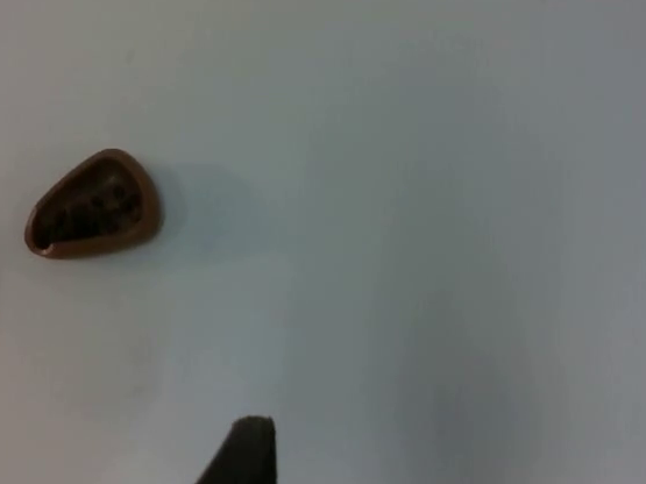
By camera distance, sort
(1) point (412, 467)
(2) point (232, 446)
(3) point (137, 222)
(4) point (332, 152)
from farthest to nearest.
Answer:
(4) point (332, 152) → (3) point (137, 222) → (1) point (412, 467) → (2) point (232, 446)

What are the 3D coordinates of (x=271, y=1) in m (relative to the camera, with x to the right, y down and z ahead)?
(-0.041, -0.191, 0.577)

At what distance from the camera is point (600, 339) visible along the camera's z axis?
45.6cm

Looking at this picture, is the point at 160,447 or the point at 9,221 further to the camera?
the point at 9,221

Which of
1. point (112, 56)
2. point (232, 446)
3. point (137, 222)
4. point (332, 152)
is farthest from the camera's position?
point (112, 56)

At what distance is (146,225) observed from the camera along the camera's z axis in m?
0.48

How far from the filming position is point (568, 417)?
0.44 m

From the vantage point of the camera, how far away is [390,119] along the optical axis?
1.735 ft

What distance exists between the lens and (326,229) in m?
0.50

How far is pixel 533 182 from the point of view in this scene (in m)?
0.50

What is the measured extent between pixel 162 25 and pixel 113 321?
0.25 m

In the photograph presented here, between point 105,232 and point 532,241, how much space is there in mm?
292

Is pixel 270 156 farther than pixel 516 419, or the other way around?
pixel 270 156

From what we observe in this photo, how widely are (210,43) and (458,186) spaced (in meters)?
0.23

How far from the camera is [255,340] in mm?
468

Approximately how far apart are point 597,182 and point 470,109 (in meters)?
0.10

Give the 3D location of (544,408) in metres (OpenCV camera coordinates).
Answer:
(0.136, 0.104, 0.441)

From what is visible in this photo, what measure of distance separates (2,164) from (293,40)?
24.0cm

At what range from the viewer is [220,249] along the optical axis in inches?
19.49

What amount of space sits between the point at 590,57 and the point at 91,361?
0.42 m

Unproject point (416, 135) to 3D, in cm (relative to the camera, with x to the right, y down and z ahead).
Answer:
(6.7, -7.7, 52.2)

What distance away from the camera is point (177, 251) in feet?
1.63
